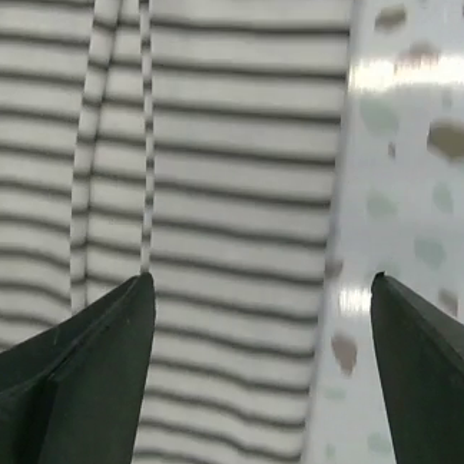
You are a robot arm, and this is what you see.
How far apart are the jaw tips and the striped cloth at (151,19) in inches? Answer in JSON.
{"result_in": 6.7}
